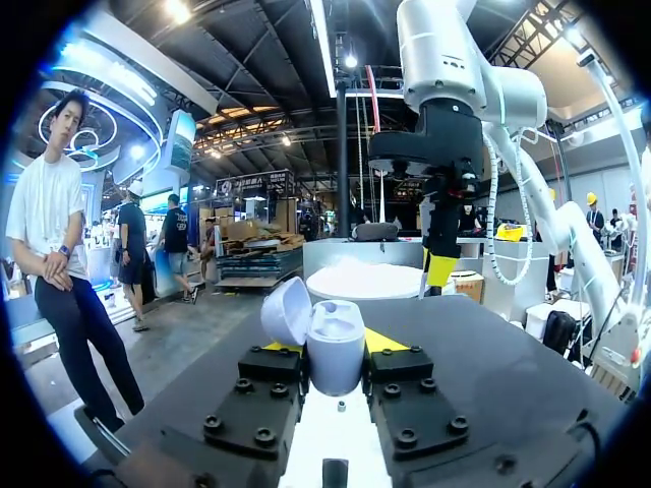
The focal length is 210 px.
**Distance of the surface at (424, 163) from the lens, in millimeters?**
164 mm from the camera.

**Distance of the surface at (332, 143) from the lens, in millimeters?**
5265 mm from the camera.

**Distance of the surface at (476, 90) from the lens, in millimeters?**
128 mm from the camera.

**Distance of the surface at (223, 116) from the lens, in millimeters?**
4071 mm from the camera.

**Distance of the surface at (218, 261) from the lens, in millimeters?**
2886 mm from the camera.

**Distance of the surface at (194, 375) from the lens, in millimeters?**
242 mm from the camera.

